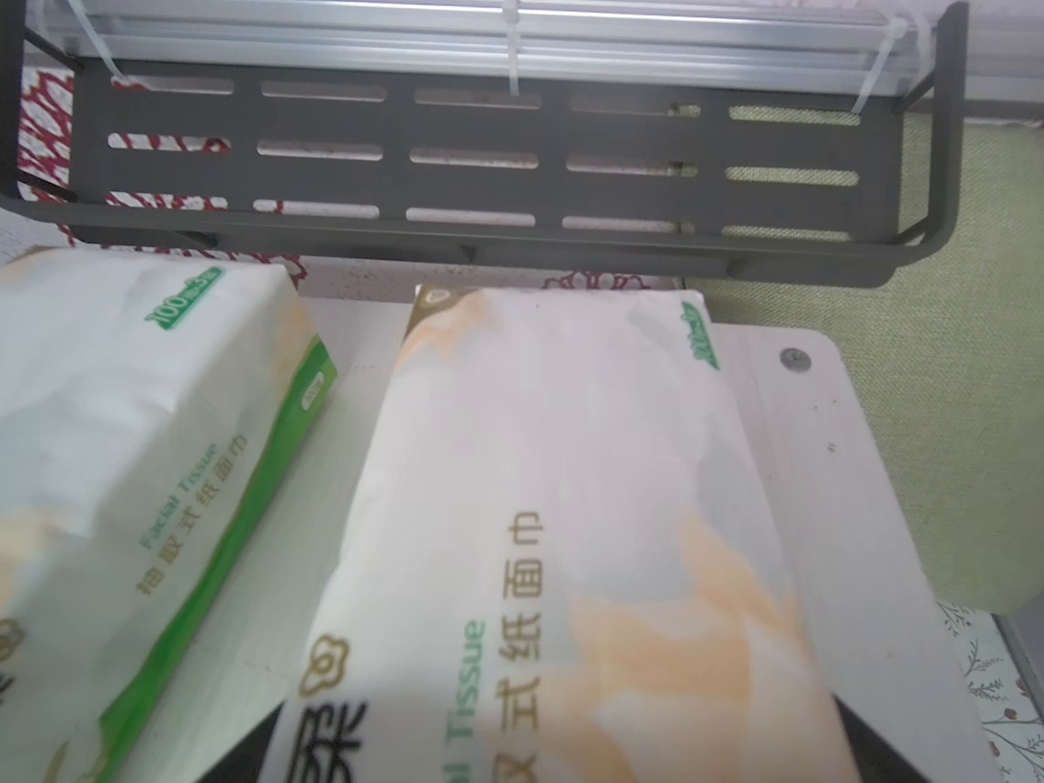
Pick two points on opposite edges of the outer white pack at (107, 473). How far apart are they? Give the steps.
True span ≈ 13.0 cm
Opposite edges: (107, 253), (107, 778)
Span in the image = 778 − 253 = 525 px
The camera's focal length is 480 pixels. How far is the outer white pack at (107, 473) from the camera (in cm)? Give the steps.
Distance = focal length × true span / span in the image = 480 × 13.0 / 525 = 11.9 cm
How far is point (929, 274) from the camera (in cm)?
27.1
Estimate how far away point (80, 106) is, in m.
0.281
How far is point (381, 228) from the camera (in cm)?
26.3
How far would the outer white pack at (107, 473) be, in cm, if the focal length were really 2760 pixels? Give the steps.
Distance = focal length × true span / span in the image = 2760 × 13.0 / 525 = 68.3 cm
